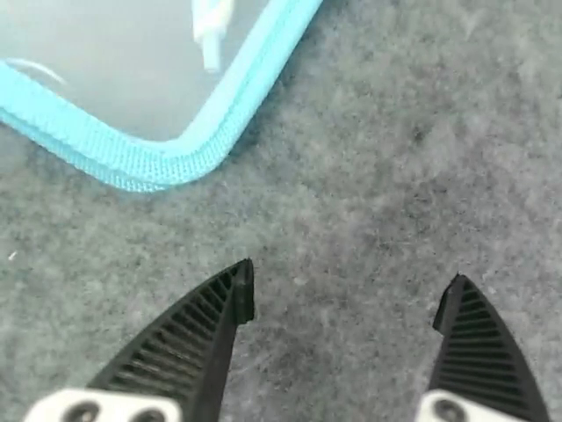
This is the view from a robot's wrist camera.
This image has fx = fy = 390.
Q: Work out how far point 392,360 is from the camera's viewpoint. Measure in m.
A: About 0.14 m.
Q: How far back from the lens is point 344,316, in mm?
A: I'd estimate 140 mm.
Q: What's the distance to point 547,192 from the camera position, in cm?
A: Close to 16 cm.
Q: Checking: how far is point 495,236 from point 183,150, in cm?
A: Looks like 12 cm.
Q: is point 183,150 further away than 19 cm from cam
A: no
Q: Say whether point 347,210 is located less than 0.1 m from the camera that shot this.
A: no
